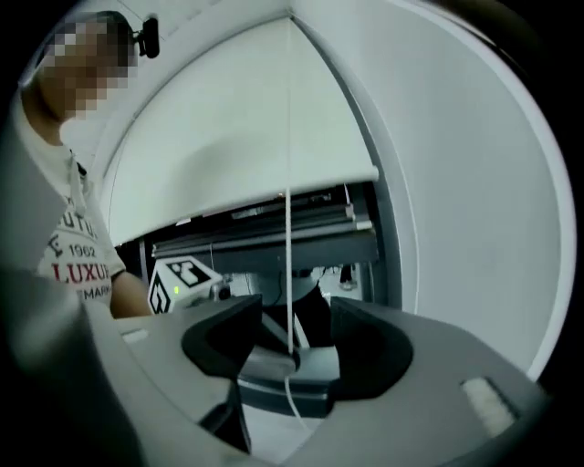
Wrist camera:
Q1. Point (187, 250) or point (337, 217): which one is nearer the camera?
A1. Point (337, 217), it seems.

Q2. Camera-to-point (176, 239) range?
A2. 42.2 cm.

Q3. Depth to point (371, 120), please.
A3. I'd say 23.9 cm.

